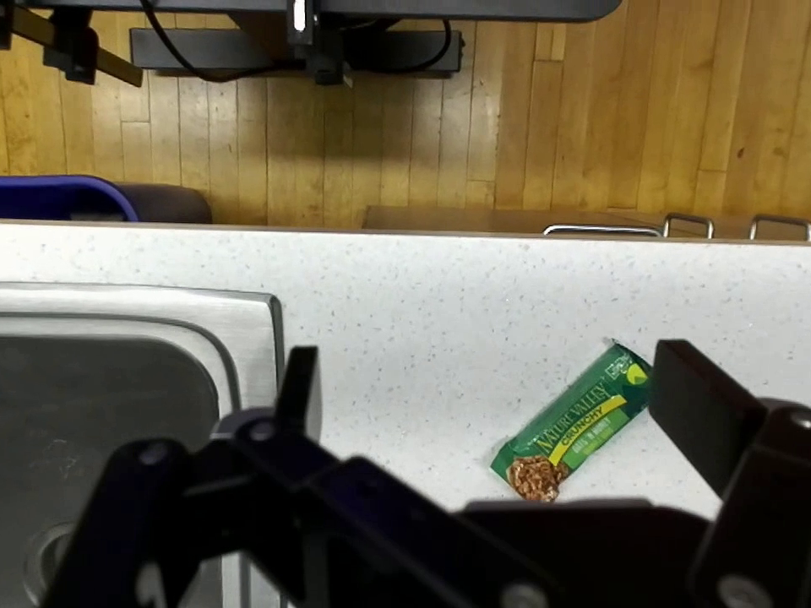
- How long is the green pack located at (x=587, y=415) from one end to the other? (Unit: m)
- 0.125 meters
- What depth would a depth sensor at the camera report for the green pack located at (x=587, y=415)? (Unit: m)
- 0.421 meters
- From this photo, how wide is the green pack located at (x=587, y=415)? (Unit: m)
- 0.043 meters
